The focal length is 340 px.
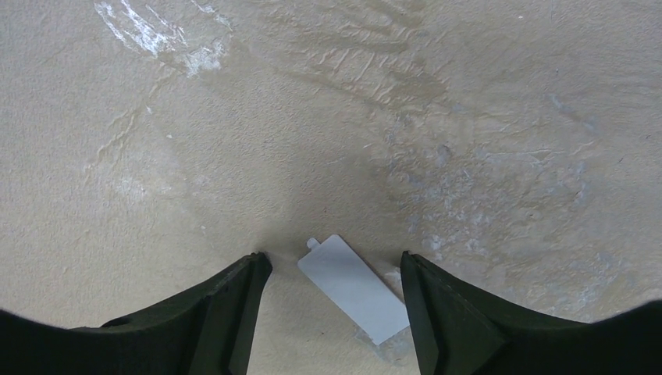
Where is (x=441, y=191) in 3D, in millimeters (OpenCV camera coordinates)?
(44, 0, 143)

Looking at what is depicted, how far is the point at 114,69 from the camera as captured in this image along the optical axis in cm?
12.5

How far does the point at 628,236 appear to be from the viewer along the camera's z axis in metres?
0.152

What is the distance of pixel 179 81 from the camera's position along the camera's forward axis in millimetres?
127

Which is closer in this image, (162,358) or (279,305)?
(162,358)

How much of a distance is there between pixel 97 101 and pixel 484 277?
18.0 cm

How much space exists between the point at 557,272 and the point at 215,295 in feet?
0.500

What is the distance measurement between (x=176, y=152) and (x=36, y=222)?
7.4cm

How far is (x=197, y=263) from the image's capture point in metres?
0.155

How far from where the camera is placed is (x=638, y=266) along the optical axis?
157mm

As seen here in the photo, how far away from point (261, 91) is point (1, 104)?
101 millimetres

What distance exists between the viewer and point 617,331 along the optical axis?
4.0 centimetres

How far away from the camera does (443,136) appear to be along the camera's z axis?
0.443 feet

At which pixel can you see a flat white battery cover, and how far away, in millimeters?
(353, 288), 159 millimeters

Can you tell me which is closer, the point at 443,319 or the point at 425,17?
the point at 443,319

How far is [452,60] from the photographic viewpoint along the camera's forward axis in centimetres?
12.5

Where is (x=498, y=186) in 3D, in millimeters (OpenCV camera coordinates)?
(68, -3, 143)

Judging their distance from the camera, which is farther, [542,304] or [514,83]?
[542,304]
